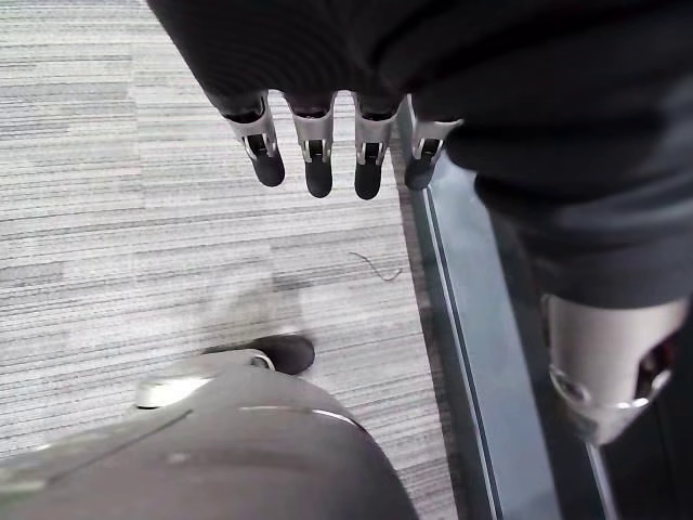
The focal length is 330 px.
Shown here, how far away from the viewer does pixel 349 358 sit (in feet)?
1.922

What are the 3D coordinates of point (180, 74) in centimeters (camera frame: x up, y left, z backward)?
(37.4, 33.6, -62.9)

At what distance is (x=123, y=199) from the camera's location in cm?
56.7

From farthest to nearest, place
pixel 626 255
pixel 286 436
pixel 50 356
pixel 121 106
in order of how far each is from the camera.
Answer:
1. pixel 121 106
2. pixel 50 356
3. pixel 286 436
4. pixel 626 255

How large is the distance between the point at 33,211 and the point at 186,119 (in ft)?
0.961

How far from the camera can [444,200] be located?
54.0cm

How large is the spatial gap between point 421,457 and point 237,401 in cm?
49.6

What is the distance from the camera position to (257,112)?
0.367ft

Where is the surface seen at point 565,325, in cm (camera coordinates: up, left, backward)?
(-1.3, -5.0, -7.9)

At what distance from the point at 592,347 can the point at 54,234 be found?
718 mm

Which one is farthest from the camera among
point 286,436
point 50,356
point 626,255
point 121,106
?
point 121,106

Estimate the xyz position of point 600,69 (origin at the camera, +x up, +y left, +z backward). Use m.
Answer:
(0.028, -0.034, -0.045)

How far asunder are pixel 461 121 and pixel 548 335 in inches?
2.34

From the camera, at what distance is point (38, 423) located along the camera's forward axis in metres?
0.486

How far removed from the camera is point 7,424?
0.477 metres

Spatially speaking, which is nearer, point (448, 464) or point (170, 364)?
point (170, 364)

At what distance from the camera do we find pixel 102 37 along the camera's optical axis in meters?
0.614

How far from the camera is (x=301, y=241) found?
24.11 inches

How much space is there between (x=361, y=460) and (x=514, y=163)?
0.419 ft

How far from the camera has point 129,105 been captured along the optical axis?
1.965ft

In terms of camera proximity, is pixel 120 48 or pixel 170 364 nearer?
pixel 170 364

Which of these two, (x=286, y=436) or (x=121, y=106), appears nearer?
(x=286, y=436)

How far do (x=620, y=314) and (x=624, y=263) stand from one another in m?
0.013
